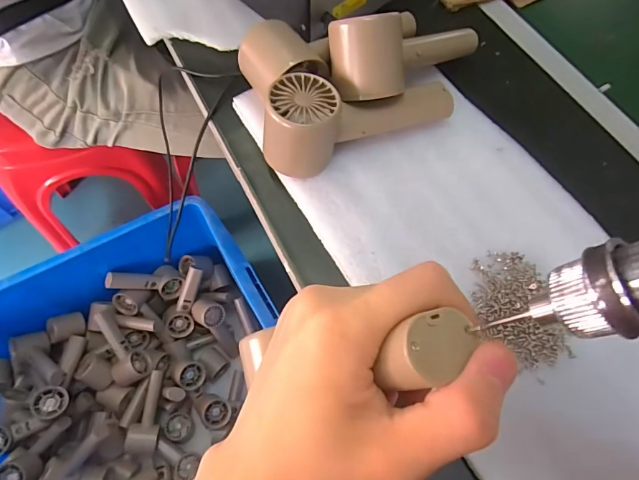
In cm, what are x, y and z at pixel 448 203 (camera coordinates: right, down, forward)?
(10.1, -2.9, 31.7)

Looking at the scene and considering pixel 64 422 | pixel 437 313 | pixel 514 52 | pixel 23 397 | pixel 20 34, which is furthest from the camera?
pixel 23 397

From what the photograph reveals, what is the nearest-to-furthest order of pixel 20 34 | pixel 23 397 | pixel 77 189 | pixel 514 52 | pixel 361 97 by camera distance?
pixel 361 97, pixel 514 52, pixel 20 34, pixel 23 397, pixel 77 189

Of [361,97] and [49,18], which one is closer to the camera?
[361,97]

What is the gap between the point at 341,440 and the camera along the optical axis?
0.135m

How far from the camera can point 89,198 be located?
1094mm

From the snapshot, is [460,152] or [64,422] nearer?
[460,152]

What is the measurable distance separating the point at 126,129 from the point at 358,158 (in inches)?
17.32

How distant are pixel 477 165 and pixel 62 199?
1.098 m

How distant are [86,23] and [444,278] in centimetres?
67.6

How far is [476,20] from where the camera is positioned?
0.414 metres

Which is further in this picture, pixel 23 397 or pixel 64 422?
pixel 23 397

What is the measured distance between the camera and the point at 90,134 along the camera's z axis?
2.077 feet

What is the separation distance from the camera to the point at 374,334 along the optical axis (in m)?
0.138

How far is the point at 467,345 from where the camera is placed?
0.468 feet

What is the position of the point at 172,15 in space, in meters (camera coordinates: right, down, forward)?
(-0.142, -0.217, 0.391)

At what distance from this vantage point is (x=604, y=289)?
0.330 feet

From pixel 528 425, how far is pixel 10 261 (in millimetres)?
1333

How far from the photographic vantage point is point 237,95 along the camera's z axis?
35.8cm

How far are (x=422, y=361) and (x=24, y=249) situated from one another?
1333 mm

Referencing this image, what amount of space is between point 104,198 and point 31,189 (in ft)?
1.179

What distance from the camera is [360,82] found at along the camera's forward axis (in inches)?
12.34

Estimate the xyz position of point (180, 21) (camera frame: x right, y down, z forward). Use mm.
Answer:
(-133, -209, 387)
